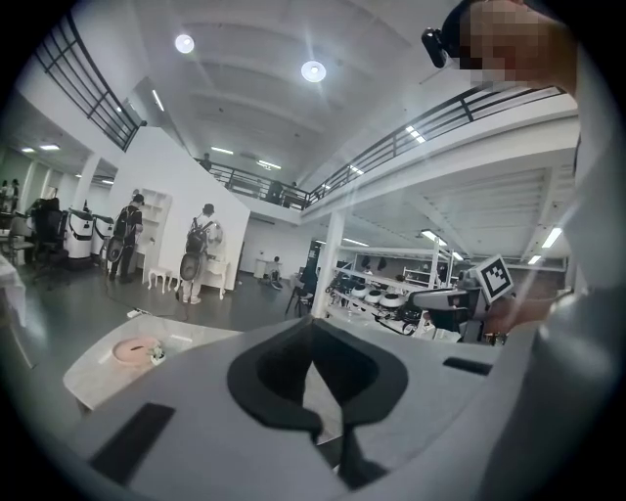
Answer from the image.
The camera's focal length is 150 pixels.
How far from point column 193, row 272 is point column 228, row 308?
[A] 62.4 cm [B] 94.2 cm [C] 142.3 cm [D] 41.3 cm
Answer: B
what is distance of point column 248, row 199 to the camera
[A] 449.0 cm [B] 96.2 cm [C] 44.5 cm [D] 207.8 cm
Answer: A
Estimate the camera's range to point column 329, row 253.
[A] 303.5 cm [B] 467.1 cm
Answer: A
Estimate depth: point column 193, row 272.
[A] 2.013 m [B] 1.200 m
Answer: A
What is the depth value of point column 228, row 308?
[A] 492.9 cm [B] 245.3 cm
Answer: B
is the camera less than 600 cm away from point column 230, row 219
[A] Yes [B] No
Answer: A
